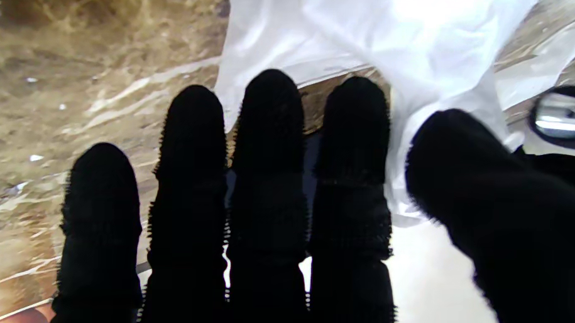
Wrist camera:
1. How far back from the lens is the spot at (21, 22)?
about 3.1in
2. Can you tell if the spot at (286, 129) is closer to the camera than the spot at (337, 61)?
yep
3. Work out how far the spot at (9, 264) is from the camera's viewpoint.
about 8.9in
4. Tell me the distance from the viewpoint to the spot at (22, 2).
about 3.0in
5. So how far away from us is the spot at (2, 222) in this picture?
about 6.6in
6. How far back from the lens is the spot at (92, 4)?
about 3.3in
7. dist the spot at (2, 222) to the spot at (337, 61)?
about 7.5in
